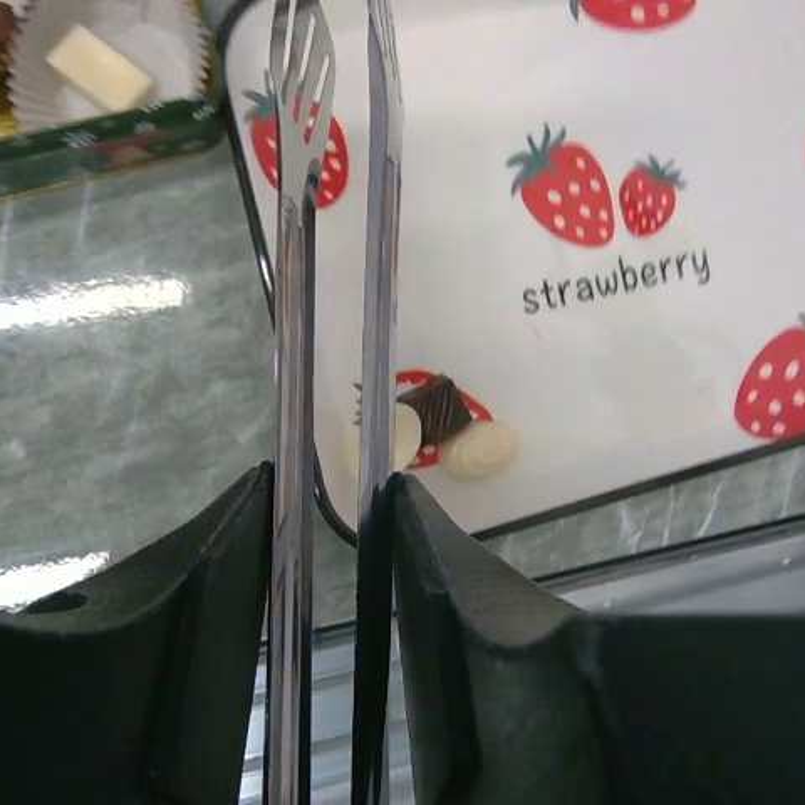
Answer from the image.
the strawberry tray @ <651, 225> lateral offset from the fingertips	right by 15.3cm
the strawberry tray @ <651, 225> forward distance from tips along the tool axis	20.5cm
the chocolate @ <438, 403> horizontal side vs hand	right
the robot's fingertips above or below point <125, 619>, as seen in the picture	above
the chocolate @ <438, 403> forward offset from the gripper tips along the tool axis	10.9cm
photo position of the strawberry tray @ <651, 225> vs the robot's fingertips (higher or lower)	higher
